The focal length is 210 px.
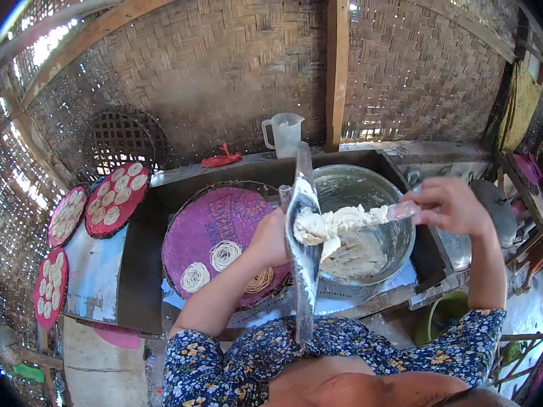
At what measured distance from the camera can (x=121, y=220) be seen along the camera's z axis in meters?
0.546

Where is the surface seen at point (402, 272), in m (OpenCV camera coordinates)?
(0.459, 0.244, 0.596)

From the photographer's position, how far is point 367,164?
782 millimetres

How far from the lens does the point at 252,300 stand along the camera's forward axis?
16.81 inches

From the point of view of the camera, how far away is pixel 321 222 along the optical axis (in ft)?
0.826

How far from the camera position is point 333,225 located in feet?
0.815

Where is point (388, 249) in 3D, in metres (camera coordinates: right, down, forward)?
(0.407, 0.160, 0.629)

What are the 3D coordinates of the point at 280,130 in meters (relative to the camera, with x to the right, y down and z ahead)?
(0.037, -0.291, 0.794)

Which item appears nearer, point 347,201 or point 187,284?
point 187,284

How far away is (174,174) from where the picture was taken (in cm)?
88.5

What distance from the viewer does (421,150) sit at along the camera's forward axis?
0.825 meters

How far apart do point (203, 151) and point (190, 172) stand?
111 mm

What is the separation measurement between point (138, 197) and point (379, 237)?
86.3 cm

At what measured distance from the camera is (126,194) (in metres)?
0.609

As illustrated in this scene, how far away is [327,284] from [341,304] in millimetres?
81

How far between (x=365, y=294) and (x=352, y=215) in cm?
47.0

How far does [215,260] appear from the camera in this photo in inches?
19.49

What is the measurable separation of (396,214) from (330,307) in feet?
1.490

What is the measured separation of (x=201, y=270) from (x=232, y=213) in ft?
0.599
